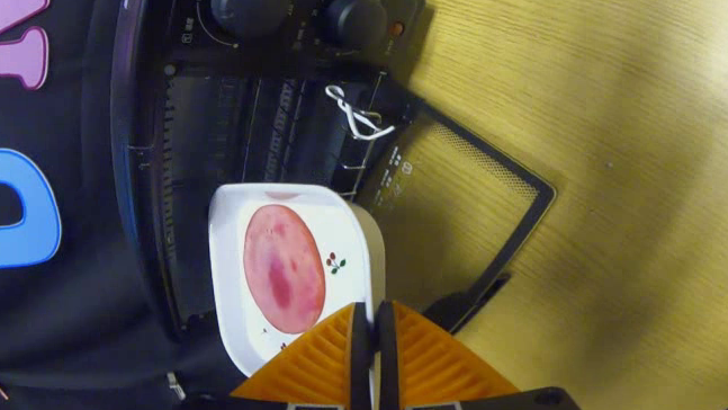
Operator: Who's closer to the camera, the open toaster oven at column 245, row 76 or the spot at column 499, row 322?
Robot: The open toaster oven at column 245, row 76
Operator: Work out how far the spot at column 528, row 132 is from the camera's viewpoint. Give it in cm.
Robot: 20.8 cm
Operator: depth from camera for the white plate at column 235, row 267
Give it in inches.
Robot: 10.1 in
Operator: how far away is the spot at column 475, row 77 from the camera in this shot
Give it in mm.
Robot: 223 mm
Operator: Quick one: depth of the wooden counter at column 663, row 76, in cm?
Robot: 13.5 cm
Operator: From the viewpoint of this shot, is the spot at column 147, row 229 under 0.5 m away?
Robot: Yes
